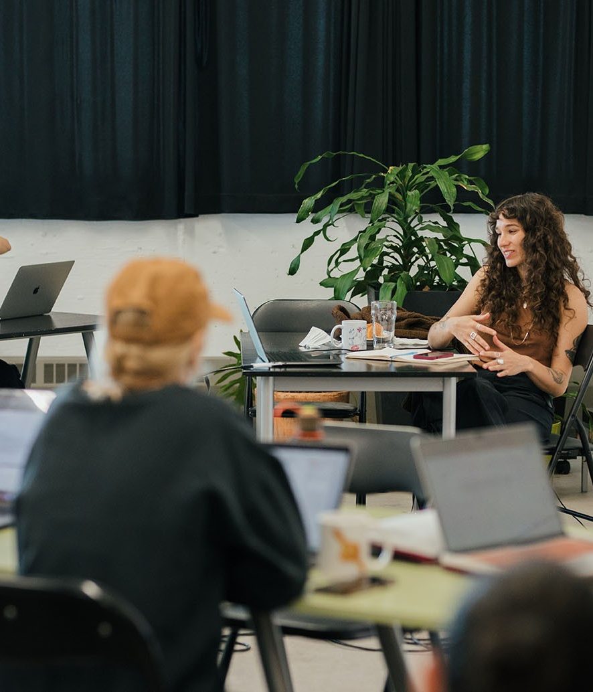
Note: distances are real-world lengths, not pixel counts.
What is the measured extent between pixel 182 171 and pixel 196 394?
7.92 m

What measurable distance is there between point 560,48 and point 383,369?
500 centimetres

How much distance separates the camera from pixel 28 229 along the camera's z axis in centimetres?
1084

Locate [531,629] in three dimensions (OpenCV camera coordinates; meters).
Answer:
(0.15, 0.18, 1.20)

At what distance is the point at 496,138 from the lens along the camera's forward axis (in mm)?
10691

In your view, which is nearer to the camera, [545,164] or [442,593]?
[442,593]

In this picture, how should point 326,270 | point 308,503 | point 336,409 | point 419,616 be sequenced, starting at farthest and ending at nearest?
point 326,270 > point 336,409 > point 308,503 > point 419,616

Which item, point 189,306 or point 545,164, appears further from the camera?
point 545,164

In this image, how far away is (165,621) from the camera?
278 cm

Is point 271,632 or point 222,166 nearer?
point 271,632

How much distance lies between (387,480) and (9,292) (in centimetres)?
413

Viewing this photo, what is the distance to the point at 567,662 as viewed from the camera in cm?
119

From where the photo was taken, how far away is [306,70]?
35.0ft

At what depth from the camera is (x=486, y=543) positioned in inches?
122

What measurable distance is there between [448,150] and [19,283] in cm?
328

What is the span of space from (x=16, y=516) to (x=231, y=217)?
26.4 feet

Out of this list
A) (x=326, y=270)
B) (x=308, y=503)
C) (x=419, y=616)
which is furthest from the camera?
(x=326, y=270)

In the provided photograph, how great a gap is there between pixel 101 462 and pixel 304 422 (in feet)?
2.07

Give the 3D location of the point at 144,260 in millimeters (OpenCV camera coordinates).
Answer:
(-234, -131, 2979)

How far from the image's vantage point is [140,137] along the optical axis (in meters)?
10.6

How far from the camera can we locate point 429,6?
34.5 feet

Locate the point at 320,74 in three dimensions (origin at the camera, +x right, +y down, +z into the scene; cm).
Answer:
(13, -149, 1063)

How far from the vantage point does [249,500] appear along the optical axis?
280 cm
